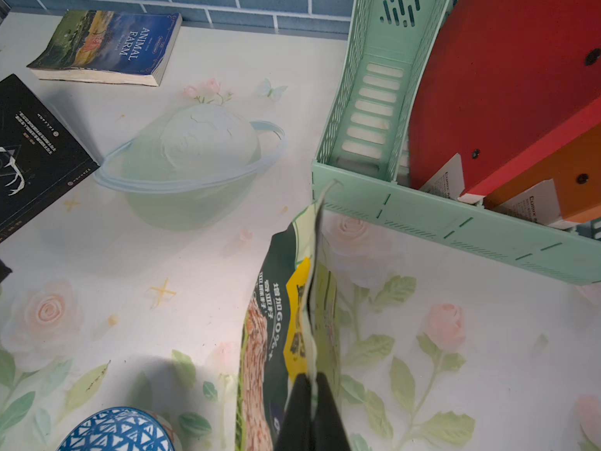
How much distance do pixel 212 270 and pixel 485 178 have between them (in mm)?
304

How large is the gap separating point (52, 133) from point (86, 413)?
348 mm

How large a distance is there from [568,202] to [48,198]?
0.597 m

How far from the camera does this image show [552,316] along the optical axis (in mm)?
291

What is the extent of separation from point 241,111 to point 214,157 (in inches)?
3.35

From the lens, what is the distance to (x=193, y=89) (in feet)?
1.439

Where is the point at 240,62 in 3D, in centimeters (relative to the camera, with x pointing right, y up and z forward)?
(-10.1, 25.7, 45.4)

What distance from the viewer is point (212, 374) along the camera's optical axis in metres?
0.289

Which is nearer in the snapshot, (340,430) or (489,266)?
(340,430)

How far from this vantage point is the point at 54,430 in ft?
0.912

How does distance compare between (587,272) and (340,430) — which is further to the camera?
(587,272)

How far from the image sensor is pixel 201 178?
14.94 inches

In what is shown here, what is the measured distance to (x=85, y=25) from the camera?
0.490 m

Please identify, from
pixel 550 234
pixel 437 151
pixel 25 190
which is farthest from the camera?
pixel 25 190

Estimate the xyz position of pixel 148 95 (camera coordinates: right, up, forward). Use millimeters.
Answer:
(-248, 197, 438)

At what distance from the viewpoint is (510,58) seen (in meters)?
0.213

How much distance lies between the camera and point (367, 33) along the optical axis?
39.9 centimetres

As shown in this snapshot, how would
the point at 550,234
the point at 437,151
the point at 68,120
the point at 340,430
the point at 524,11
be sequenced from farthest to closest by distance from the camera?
the point at 68,120 → the point at 437,151 → the point at 550,234 → the point at 524,11 → the point at 340,430

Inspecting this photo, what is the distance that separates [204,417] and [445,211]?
32.3 centimetres

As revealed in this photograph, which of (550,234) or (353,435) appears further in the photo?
(353,435)

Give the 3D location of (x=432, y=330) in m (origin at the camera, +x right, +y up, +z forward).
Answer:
(0.151, -0.112, 0.293)

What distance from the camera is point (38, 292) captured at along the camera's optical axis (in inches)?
13.11
